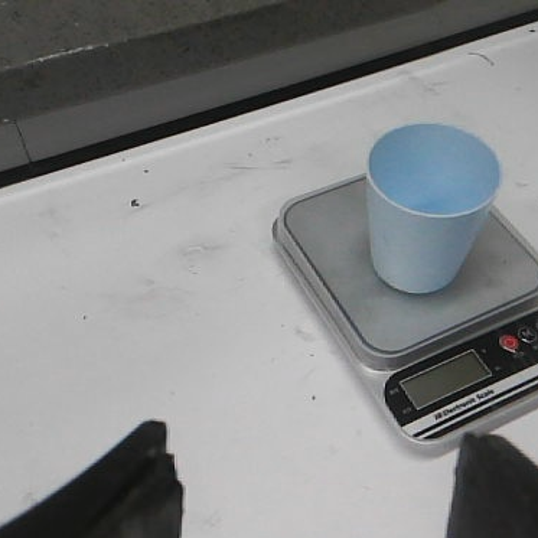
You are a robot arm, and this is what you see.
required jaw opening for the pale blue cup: 66 mm
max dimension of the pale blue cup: 98 mm
